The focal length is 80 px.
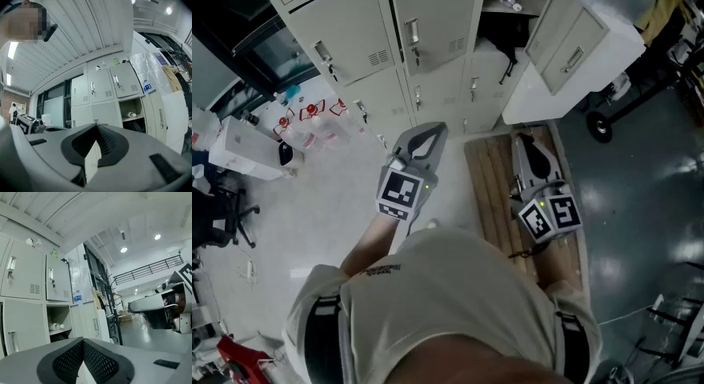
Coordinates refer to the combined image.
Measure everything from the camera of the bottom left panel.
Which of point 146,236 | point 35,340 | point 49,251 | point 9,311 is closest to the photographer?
point 9,311

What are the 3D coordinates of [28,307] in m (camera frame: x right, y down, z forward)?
(-0.360, 0.100, 0.338)

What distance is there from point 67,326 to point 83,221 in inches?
69.76

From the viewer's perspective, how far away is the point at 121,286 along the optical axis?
6.284 metres

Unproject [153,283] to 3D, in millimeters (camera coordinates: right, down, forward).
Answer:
(4209, -401, 5436)

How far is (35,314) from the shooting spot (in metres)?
0.376

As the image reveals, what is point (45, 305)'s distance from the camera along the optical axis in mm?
479

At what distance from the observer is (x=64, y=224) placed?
1.291 m

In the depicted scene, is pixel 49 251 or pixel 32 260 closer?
pixel 32 260

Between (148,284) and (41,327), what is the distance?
6.705 meters

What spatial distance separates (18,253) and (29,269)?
0.470ft

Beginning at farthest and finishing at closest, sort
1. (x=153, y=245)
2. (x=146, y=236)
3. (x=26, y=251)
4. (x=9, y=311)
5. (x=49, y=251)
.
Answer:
(x=153, y=245), (x=146, y=236), (x=49, y=251), (x=26, y=251), (x=9, y=311)

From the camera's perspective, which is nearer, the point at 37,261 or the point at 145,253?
the point at 37,261

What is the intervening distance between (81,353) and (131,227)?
207.37 inches

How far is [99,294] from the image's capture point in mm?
1827

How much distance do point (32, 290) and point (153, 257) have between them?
7.043 meters

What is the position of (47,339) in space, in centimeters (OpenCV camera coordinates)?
(-30.4, 33.0, 39.6)

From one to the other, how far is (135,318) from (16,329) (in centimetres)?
533.1

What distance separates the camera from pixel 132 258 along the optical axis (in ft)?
19.772

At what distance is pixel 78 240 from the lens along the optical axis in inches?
57.93

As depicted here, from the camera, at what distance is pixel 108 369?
2.06 inches

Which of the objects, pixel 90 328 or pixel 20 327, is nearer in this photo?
pixel 20 327

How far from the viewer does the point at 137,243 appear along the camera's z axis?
15.533 feet
